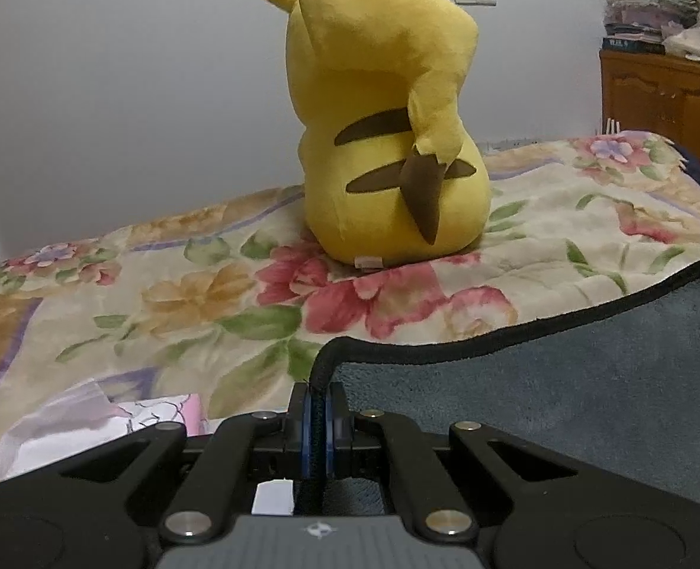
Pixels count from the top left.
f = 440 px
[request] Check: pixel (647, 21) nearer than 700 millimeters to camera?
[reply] no
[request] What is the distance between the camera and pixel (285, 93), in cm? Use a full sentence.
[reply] In camera coordinates, pixel (285, 93) has a depth of 131.4 centimeters.
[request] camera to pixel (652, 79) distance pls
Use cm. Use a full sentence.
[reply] The camera sees pixel (652, 79) at a depth of 119.9 centimeters.
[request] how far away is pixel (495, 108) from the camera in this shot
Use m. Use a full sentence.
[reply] The distance between the lens and pixel (495, 108) is 1.491 meters.
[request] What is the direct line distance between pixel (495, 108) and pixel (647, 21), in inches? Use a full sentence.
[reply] The distance of pixel (495, 108) from pixel (647, 21) is about 29.6 inches.
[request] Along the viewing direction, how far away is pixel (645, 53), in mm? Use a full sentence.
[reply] Relative to the camera, pixel (645, 53) sits at a depth of 1196 millimeters.
